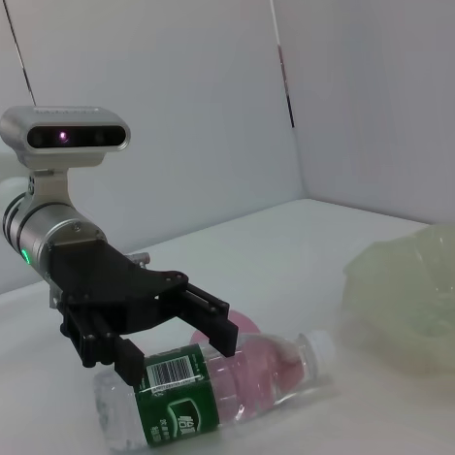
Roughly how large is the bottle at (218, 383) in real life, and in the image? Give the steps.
Actual span ≈ 17.2 cm
Edges: (99, 416), (334, 351)
Span in pixels = √((334 − 99)² + (416 − 351)²) = 244 px
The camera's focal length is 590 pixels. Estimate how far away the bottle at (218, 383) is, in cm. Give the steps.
Distance = focal length × actual span ÷ span in pixels = 590 × 17.2 ÷ 244 = 41.6 cm
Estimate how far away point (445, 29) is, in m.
0.63
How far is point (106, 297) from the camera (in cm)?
34.9
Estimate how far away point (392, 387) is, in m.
0.43
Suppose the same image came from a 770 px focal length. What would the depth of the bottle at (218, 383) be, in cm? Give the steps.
Distance = focal length × actual span ÷ span in pixels = 770 × 17.2 ÷ 244 = 54.3 cm
